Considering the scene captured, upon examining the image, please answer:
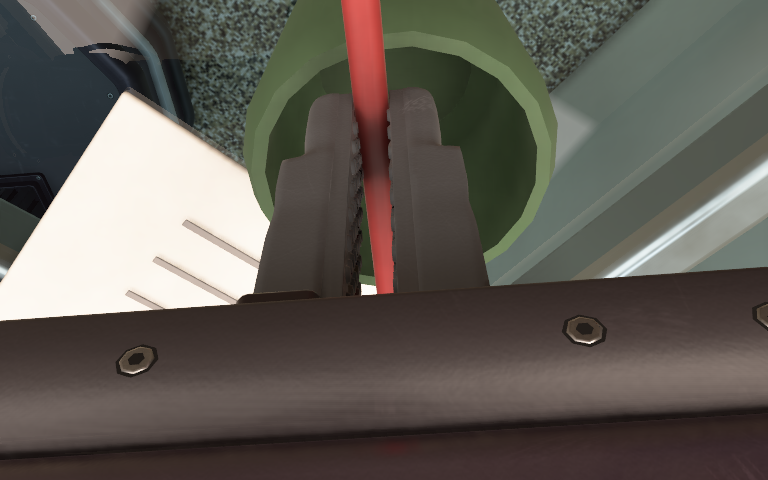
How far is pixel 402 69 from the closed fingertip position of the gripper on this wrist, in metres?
0.102

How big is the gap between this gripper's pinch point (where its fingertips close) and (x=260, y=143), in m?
0.040

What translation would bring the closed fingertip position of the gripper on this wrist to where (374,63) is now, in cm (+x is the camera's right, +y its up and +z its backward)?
(0.0, 1.0, 2.0)

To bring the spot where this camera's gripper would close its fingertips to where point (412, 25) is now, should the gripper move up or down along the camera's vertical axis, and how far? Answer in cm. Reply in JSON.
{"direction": "up", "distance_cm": 2.7}

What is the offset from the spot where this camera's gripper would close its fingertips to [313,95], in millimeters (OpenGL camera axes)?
(-26, 29, -95)

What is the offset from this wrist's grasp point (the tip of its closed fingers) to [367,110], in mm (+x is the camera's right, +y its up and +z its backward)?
(-1, 1, 14)

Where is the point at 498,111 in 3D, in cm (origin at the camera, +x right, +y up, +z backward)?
(4.2, 4.7, -23.9)

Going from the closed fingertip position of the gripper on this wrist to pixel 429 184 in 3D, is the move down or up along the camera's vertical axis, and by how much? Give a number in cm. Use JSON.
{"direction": "down", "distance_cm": 1.8}

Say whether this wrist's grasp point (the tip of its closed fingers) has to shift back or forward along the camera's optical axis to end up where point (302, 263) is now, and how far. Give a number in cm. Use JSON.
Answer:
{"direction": "back", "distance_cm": 5.7}

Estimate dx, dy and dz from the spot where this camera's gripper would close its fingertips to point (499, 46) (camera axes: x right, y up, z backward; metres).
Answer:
(0.033, 0.023, -0.011)

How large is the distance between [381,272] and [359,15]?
71mm

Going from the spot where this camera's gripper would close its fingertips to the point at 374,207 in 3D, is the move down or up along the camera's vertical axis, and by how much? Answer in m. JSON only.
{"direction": "down", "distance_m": 0.020}

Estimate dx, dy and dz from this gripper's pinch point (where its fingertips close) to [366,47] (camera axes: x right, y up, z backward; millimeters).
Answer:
(-1, 13, 23)

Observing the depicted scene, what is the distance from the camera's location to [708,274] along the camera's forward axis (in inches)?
3.03

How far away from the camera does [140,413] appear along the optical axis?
2.67 inches

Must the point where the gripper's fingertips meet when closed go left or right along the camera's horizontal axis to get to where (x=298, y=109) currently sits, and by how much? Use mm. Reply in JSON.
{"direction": "left", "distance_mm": 30}

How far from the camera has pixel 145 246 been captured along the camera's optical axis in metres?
0.303

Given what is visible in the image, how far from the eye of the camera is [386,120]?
151mm
